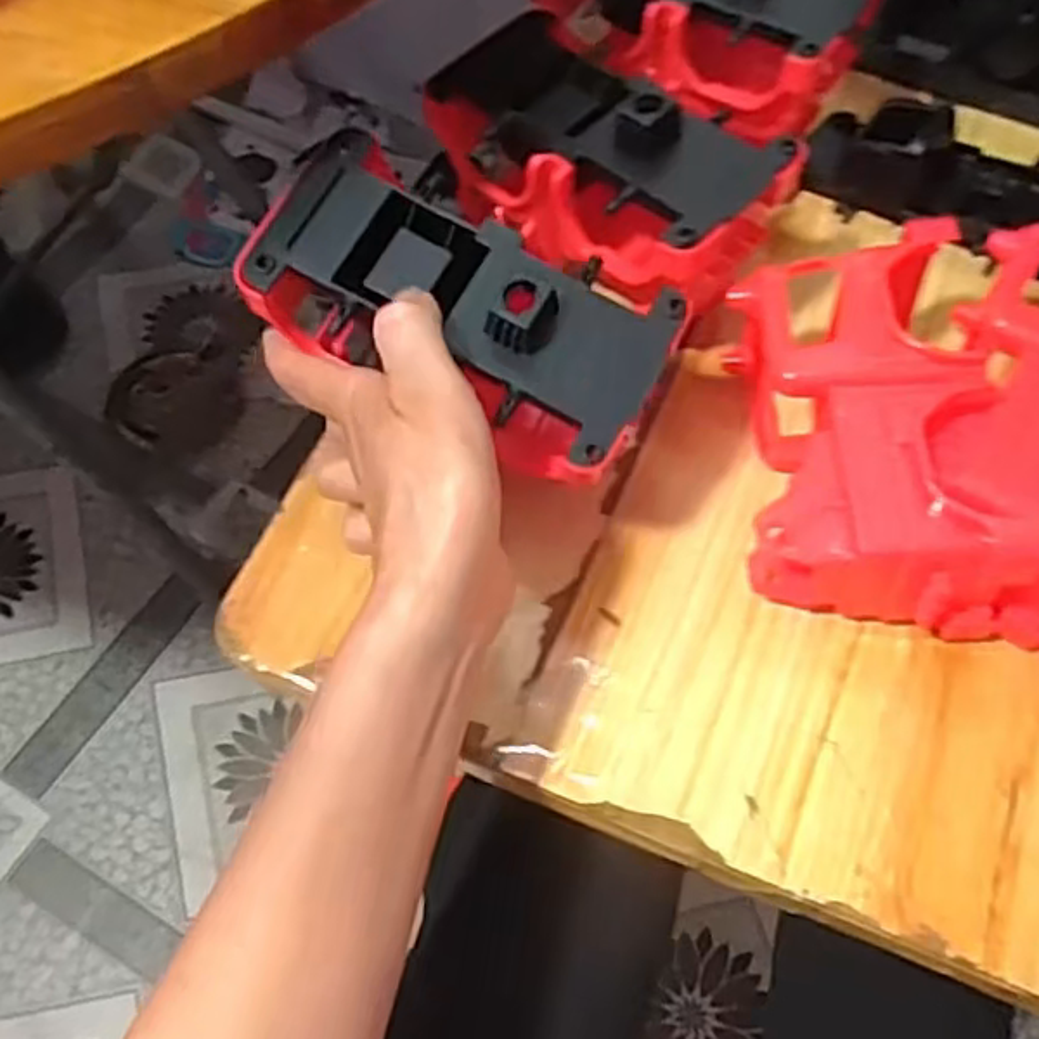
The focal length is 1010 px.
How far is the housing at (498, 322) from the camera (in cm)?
37.9
